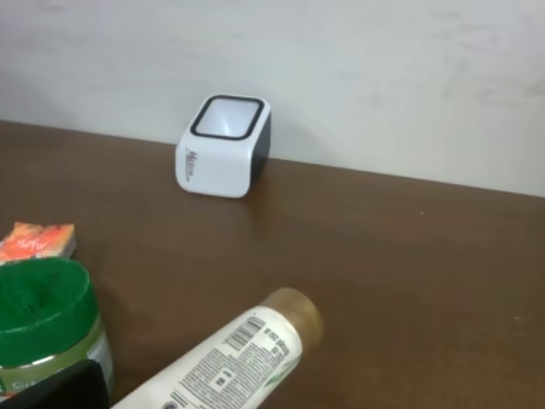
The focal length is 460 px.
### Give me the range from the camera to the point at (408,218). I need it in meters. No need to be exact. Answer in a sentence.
The point at (408,218) has a depth from the camera of 0.51 m.

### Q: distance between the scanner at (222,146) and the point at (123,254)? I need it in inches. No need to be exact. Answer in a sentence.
Measured point to point, the scanner at (222,146) and the point at (123,254) are 6 in apart.

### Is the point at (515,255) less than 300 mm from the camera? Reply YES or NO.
NO

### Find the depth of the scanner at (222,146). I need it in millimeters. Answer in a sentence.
Measured from the camera, the scanner at (222,146) is 533 mm away.

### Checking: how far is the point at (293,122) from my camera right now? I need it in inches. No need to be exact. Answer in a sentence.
The estimated depth of the point at (293,122) from the camera is 25 in.

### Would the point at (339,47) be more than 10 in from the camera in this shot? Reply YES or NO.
YES

